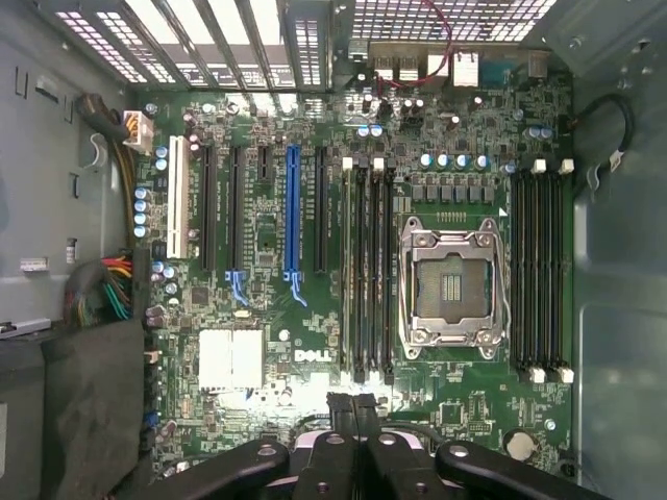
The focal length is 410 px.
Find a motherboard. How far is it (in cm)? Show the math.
Position in the image: (355, 240)
Endpoints: (153, 269), (570, 269)
Span in pixels = 570 - 153 = 417 px
Physical span ~ 30.3 cm
Depth = focal length * physical span / span in pixels = 410 * 30.3 / 417 = 29.8 cm
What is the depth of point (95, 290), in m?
0.25
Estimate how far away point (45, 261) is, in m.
0.22
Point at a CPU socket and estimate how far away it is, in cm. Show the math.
Position in the image: (452, 306)
Endpoints: (453, 231), (453, 346)
Span in pixels = 346 - 231 = 115 px
Physical span ~ 8.3 cm
Depth = focal length * physical span / span in pixels = 410 * 8.3 / 115 = 29.6 cm
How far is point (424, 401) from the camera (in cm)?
29.8
